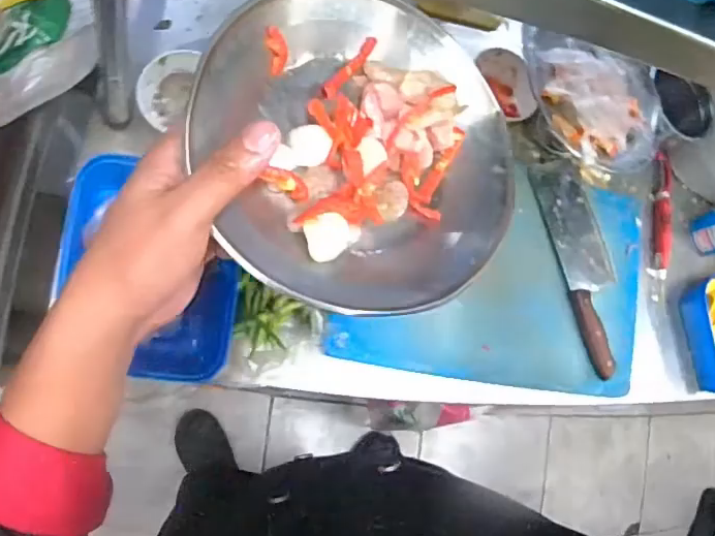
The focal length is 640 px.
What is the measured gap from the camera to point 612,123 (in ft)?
2.418

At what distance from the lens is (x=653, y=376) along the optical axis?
34.65 inches

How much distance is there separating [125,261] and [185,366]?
1.070 ft

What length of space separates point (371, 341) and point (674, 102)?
57.4 cm

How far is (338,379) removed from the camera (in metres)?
0.741

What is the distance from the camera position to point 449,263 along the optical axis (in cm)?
37.4

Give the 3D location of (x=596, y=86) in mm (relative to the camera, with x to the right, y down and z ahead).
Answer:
(294, -212, 716)

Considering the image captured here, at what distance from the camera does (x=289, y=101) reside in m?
0.366

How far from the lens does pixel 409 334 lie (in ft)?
2.484

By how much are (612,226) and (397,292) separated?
2.081 ft

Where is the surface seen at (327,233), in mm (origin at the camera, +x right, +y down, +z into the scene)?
(-16, -18, 343)

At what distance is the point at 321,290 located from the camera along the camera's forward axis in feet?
1.142

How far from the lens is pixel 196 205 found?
29.2 centimetres

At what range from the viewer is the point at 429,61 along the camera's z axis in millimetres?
394

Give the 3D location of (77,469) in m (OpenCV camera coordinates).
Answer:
(-0.155, 0.120, 0.325)
